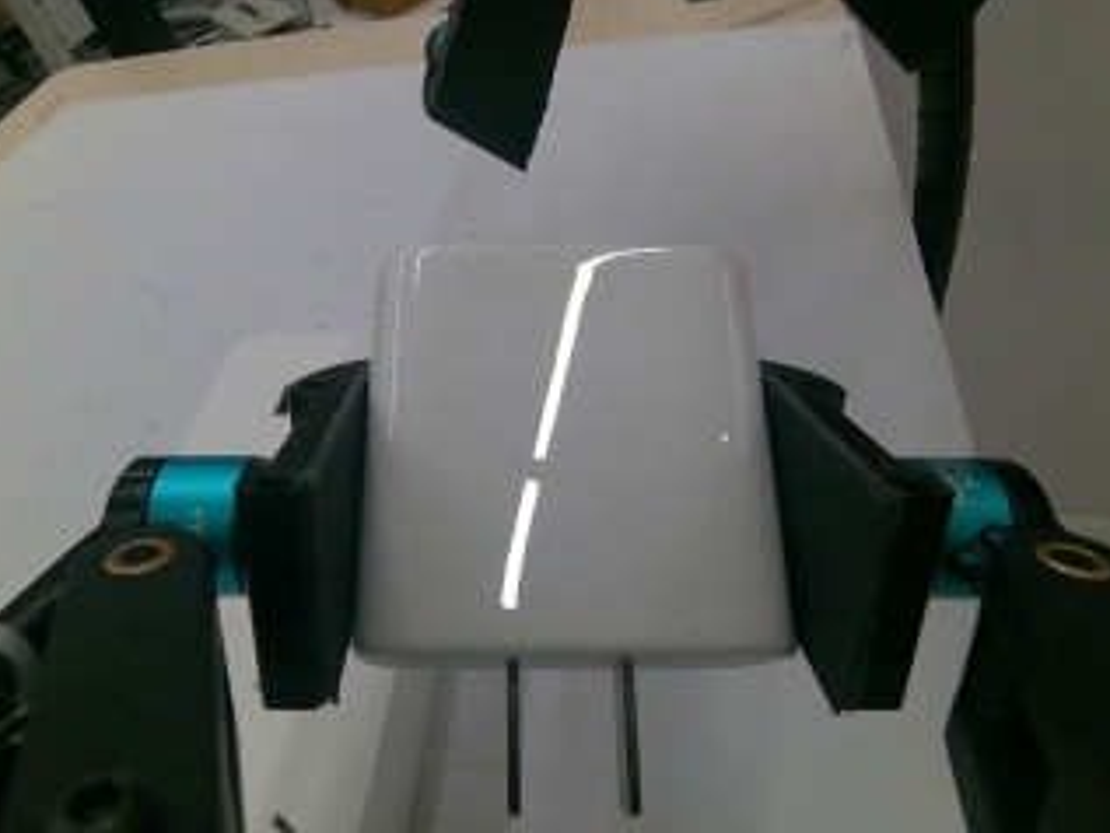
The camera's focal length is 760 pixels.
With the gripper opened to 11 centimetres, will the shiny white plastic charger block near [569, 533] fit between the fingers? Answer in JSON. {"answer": true}
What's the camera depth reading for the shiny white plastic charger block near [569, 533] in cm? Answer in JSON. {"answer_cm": 9.1}
